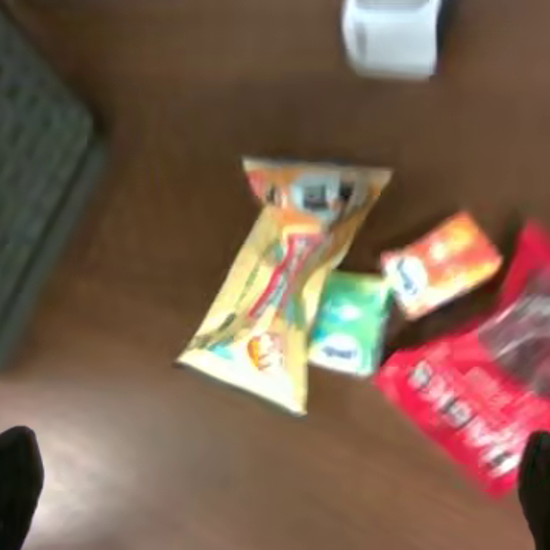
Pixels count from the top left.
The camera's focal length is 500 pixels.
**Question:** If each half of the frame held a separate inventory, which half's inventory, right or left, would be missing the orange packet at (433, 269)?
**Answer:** left

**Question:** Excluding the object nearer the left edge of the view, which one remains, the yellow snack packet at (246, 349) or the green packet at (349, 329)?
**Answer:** the green packet

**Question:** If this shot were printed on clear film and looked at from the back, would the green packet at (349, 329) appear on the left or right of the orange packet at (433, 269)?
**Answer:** right

